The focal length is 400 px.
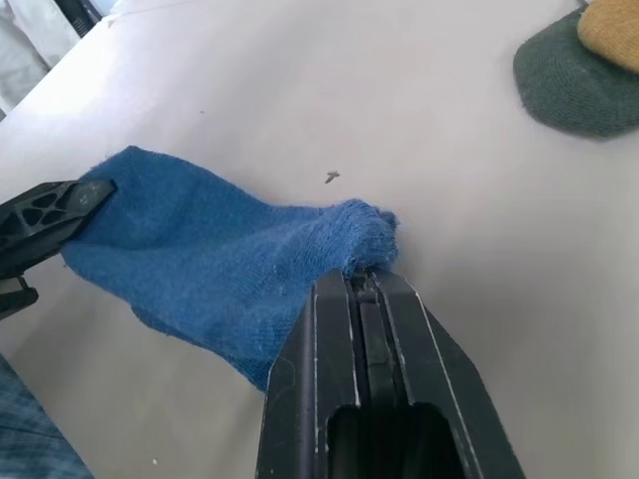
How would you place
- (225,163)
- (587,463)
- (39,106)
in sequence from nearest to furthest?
(587,463) < (225,163) < (39,106)

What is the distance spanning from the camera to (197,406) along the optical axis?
0.173m

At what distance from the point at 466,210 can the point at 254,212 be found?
91mm

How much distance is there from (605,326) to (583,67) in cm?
11.4

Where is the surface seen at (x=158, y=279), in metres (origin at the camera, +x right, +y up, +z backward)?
(-0.064, -0.016, -0.158)

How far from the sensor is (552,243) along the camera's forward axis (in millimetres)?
147

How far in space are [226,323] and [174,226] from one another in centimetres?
7.6

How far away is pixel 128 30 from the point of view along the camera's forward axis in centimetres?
50.1

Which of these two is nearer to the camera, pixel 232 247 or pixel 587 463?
pixel 587 463

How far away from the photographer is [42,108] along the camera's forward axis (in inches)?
19.24

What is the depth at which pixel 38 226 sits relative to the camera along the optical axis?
0.182m

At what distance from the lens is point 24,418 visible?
8.04 inches

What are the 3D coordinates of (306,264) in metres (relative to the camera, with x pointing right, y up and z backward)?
(-0.004, -0.008, -0.119)

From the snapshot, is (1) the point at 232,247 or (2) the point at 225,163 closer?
(1) the point at 232,247

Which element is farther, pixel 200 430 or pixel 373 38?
pixel 373 38

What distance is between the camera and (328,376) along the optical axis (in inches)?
2.35

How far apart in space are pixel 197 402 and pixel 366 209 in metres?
0.121

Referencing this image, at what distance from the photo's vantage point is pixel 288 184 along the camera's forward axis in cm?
22.4

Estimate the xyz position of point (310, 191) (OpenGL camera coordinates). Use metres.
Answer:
(-0.005, 0.026, -0.214)

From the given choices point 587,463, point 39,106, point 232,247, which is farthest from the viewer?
point 39,106

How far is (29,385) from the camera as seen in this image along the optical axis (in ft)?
0.747

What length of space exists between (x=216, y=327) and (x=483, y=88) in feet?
0.561

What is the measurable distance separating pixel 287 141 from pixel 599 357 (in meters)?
0.187
